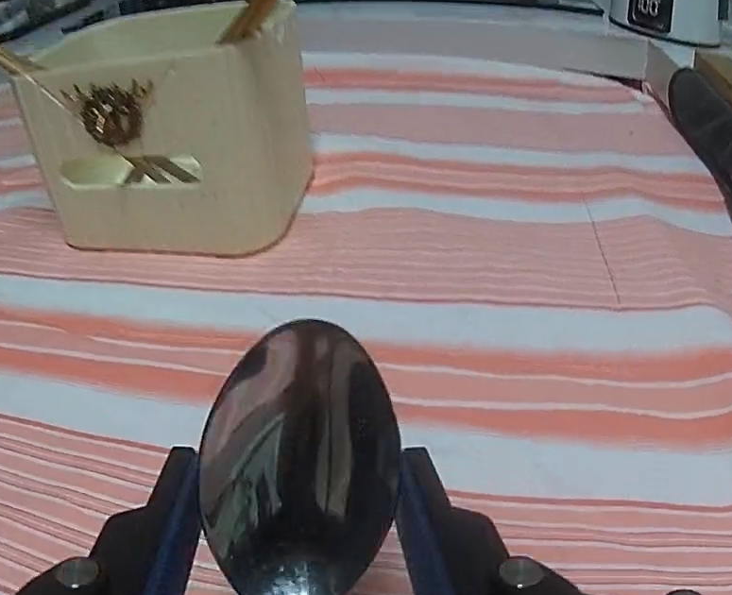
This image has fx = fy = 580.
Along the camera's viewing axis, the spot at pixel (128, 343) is 0.275 metres out.
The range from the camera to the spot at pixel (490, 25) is 0.552 metres.
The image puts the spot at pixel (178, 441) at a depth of 0.227 metres.
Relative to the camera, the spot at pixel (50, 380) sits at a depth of 0.255 metres.
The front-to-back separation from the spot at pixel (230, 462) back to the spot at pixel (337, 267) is 0.214 metres.
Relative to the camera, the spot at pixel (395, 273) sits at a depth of 0.308 metres.
